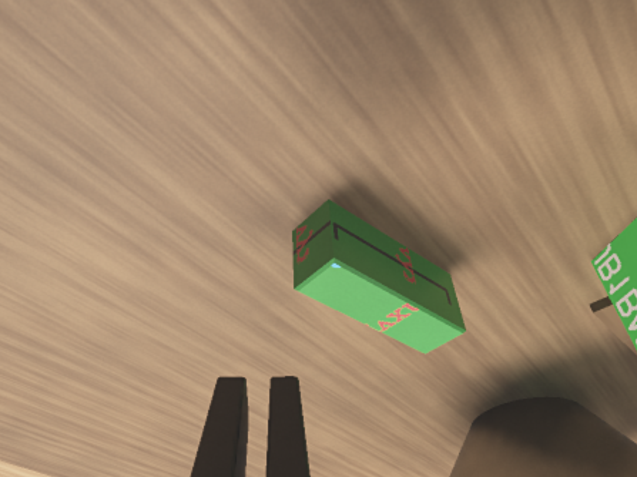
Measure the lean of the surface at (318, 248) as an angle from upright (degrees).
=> 0 degrees
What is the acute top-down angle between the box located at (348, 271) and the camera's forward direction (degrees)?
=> 46 degrees
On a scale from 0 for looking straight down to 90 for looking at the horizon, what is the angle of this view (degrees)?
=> 46 degrees
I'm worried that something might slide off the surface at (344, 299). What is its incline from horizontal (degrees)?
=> 0 degrees
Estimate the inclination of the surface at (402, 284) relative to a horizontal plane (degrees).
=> 90 degrees
